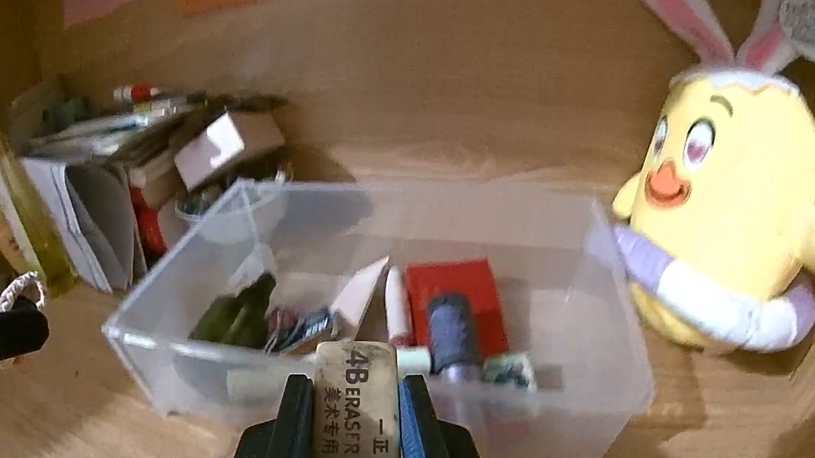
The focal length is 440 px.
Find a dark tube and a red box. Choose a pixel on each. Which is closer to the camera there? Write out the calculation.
Dark tube: pixel (452, 336), depth: about 22.4 cm
Red box: pixel (483, 293), depth: about 26.5 cm
Comparison: 22.4 < 26.5
Closer: dark tube
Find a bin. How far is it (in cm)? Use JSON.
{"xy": [609, 379], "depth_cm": 18.2}
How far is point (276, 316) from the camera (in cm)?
28.3
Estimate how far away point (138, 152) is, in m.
0.324
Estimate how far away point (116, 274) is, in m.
0.359
